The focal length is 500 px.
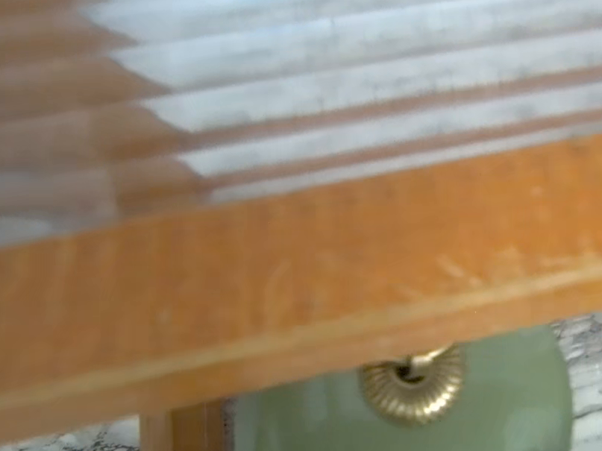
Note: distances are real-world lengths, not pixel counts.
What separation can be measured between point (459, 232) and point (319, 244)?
1.6cm

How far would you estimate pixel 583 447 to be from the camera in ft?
0.546

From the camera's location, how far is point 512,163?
0.188ft

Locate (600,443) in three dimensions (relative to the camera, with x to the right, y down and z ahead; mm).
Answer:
(114, 79, 165)

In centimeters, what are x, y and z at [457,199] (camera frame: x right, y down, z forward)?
(1.8, -0.3, 5.7)

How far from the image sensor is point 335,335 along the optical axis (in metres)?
0.052

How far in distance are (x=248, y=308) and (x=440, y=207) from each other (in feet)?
0.076

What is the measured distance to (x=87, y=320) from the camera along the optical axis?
0.060m

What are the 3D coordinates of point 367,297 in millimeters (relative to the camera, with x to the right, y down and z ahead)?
(7, 7, 52)

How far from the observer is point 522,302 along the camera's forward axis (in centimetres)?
4.8

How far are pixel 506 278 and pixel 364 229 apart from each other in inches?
0.66

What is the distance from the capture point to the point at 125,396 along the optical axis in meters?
0.057

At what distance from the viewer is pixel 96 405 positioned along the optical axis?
58mm

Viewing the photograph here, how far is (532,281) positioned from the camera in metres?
0.048

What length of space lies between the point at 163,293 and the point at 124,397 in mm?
10

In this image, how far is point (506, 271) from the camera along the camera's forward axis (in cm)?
5.0
